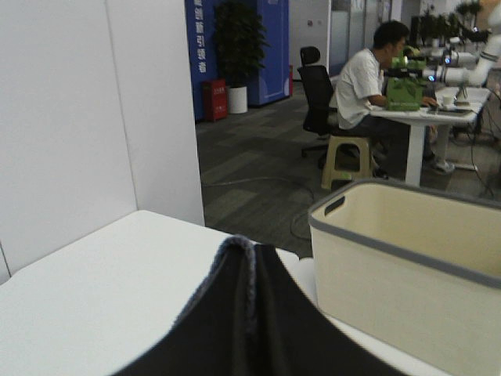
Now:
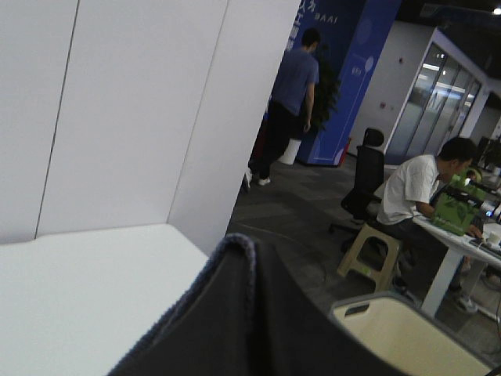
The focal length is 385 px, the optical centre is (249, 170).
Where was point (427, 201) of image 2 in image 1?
[377, 93]
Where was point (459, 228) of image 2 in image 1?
[413, 104]
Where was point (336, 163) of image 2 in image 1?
[287, 93]
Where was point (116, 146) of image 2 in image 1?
[49, 155]
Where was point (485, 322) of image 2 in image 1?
[465, 174]
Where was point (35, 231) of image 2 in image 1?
[7, 270]
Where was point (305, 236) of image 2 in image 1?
[283, 171]
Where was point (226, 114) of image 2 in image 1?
[149, 82]
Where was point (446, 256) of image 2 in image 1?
[411, 133]
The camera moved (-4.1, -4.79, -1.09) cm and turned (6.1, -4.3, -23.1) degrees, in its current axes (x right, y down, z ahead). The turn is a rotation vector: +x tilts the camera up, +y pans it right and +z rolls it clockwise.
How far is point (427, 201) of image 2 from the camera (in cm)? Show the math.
In image 1: (377, 93)
Lens distortion: small
Without the rotation = (377, 93) rotated by (-6.1, 4.3, 23.1) degrees = (420, 195)
Shift in x = 420 - 427 = -7 px, too small to triangulate
Depth ≈ 270.5 cm
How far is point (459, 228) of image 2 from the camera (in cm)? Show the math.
In image 1: (413, 104)
Lens distortion: small
Without the rotation = (413, 104) rotated by (-6.1, 4.3, 23.1) degrees = (452, 220)
Shift in y = 220 - 228 = -8 px, too small to triangulate
Depth ≈ 251.4 cm
